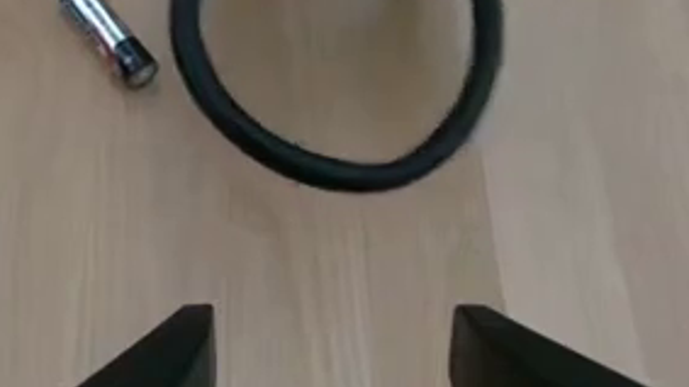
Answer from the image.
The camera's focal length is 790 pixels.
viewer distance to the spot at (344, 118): 29.5cm
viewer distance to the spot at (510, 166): 30.3cm
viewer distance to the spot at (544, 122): 31.6cm
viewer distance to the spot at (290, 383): 24.6cm
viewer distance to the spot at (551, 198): 30.0cm
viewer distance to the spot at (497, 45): 27.4cm
